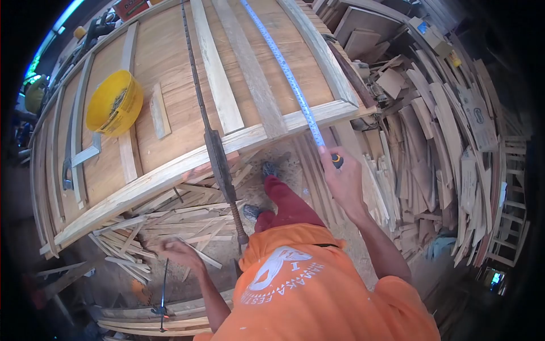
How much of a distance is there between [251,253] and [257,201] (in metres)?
0.992

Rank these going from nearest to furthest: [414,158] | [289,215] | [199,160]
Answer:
[199,160], [289,215], [414,158]

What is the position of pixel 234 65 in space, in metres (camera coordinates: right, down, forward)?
(-0.106, -0.319, 0.394)

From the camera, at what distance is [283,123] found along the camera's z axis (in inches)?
14.16

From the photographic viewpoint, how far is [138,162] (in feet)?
1.160

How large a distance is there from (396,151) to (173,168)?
1862 mm

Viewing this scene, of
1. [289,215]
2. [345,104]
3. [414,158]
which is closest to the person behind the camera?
[345,104]

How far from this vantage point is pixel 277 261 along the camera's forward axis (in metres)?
0.334

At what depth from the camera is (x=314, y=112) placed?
0.381 metres

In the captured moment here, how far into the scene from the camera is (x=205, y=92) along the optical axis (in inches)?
15.26

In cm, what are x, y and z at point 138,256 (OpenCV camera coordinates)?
(-139.5, 77.9, 128.8)

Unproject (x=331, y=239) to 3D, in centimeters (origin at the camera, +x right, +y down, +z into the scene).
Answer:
(17.5, 17.1, 47.7)

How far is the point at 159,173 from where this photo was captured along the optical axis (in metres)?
0.333

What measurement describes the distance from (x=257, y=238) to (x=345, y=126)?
1080 mm

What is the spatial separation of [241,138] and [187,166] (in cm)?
13.2

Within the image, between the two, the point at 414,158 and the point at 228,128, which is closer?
the point at 228,128

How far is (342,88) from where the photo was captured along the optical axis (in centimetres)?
38.8

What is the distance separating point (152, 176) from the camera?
0.332 m

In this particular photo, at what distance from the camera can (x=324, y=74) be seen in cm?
41.4

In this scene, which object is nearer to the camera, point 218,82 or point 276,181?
point 218,82

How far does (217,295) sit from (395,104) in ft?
6.502

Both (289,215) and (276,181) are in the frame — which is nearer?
(289,215)

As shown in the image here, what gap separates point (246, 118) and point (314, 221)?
0.417m
